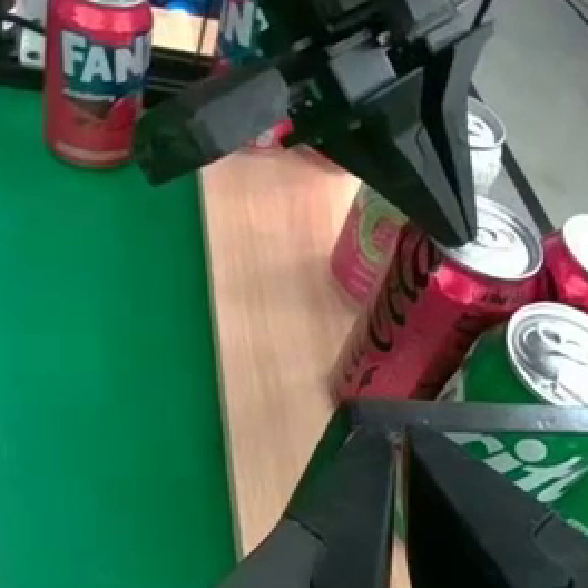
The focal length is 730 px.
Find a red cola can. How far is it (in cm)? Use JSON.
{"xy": [451, 290], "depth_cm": 29.1}
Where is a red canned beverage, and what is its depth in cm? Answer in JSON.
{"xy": [239, 18], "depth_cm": 44.1}
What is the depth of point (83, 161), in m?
0.50
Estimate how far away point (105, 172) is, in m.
0.51
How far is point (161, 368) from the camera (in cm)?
41.2
